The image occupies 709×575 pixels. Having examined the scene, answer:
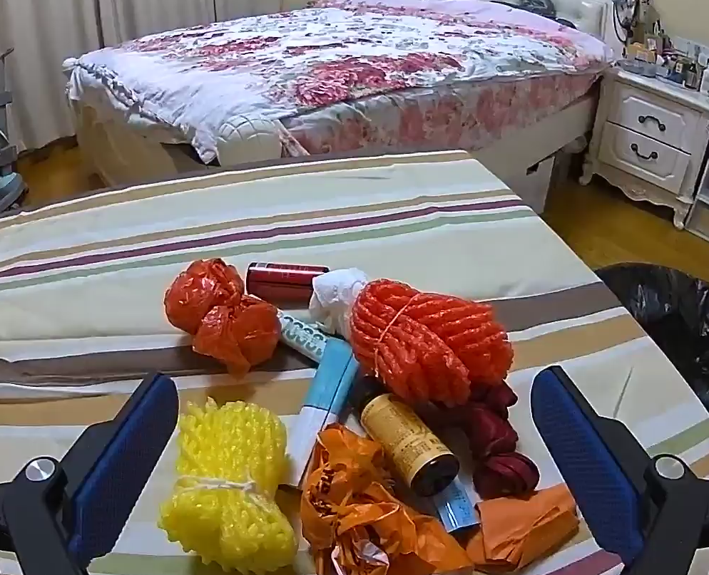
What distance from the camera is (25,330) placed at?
0.26 m

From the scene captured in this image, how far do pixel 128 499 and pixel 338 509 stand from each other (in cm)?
9.8

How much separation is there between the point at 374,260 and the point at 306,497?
20.1cm

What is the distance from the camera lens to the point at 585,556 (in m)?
0.15

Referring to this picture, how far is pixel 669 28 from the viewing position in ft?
4.55

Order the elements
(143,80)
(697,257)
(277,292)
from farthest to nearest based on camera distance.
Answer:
(697,257)
(143,80)
(277,292)

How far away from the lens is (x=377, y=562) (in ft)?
0.44

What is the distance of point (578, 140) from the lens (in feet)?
5.24

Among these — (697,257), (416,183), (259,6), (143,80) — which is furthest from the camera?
(259,6)

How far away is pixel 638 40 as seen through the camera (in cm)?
149.3

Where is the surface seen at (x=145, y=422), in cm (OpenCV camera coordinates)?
(-4.6, 3.1, 8.7)

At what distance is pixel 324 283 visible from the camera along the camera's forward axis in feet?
0.83

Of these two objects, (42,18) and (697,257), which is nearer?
(697,257)

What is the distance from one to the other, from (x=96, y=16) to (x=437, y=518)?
2.94m

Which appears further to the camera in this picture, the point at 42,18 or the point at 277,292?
the point at 42,18

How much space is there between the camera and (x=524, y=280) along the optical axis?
303 mm

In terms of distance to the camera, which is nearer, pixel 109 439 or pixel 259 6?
pixel 109 439

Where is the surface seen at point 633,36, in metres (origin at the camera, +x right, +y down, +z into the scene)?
(1.331, -1.153, 1.499)

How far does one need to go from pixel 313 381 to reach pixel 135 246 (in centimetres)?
22.0

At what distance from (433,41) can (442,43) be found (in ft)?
0.14

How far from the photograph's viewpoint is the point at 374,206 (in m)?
0.39

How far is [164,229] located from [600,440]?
0.37 m

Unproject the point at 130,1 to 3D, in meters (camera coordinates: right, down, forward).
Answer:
(-1.408, -1.753, 2.024)
